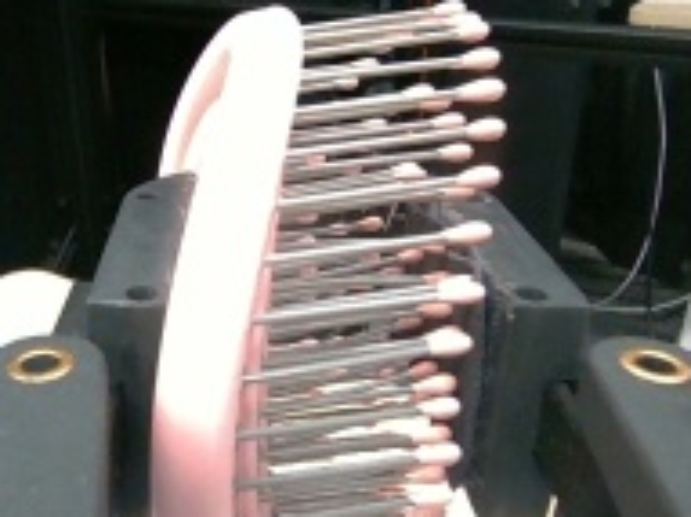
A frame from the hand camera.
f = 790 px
The nearer to the camera, of point (x=425, y=1) and point (x=479, y=244), is point (x=479, y=244).
The distance from the camera to point (x=533, y=482) is 9 centimetres.
The depth at point (x=580, y=316) is 8 centimetres.
Point (x=472, y=309) is at a depth of 9 centimetres.
The z-distance from the camera to point (x=121, y=186) is 146 centimetres.
